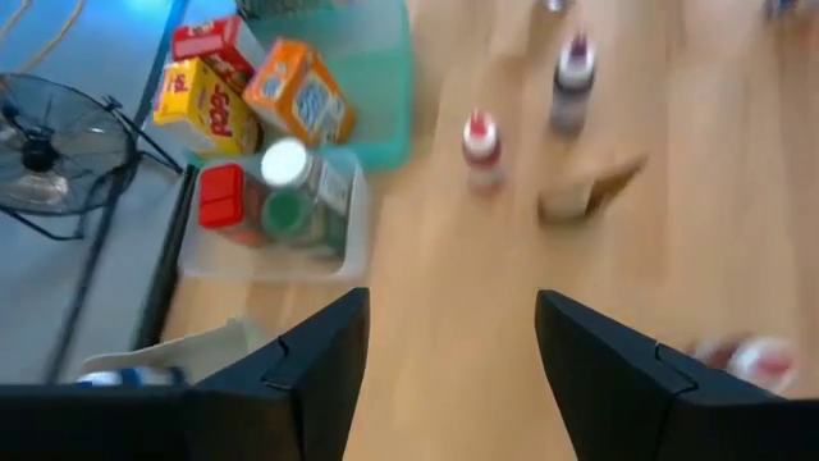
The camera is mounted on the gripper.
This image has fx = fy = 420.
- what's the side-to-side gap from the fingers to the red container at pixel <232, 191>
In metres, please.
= left by 0.19
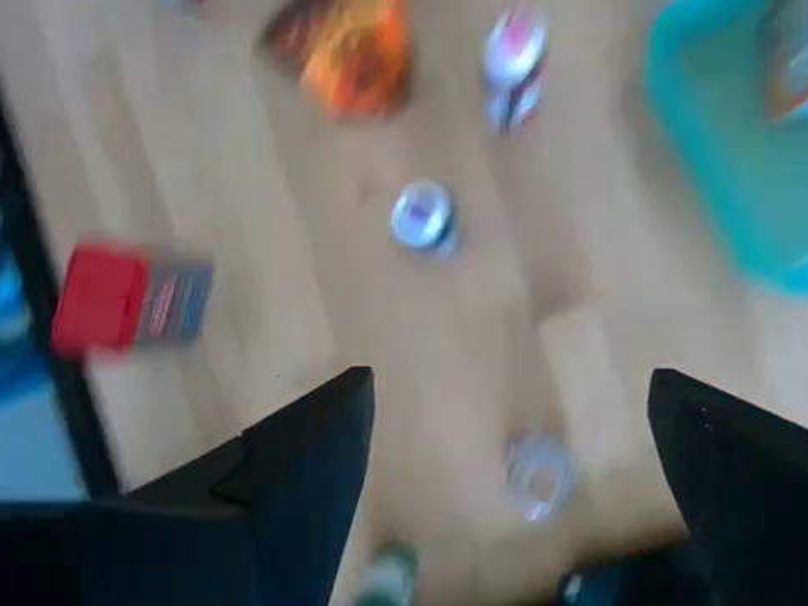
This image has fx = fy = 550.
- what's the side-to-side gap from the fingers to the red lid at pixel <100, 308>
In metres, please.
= left by 0.22
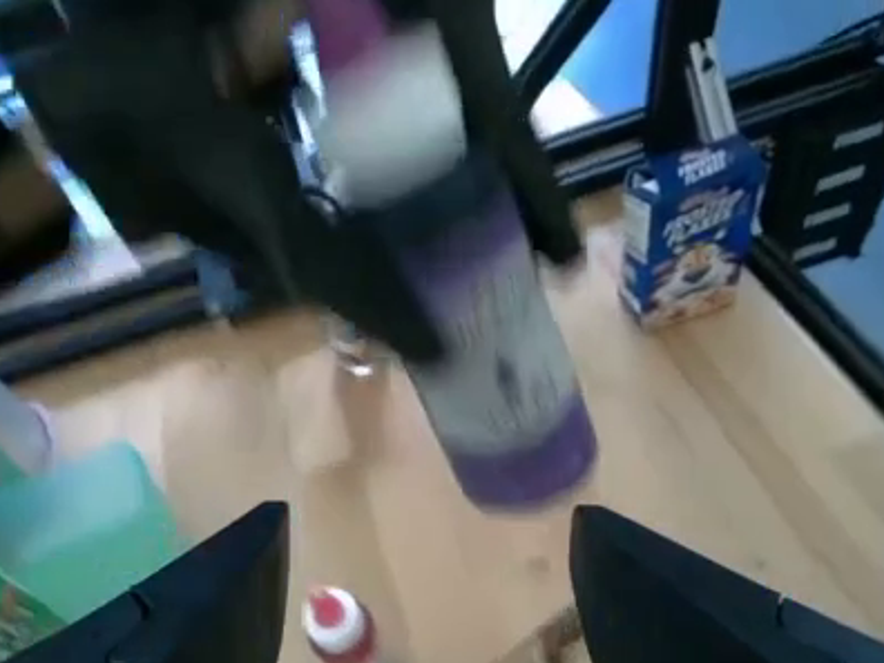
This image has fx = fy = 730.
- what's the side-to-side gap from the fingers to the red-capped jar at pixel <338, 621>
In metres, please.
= left by 0.02
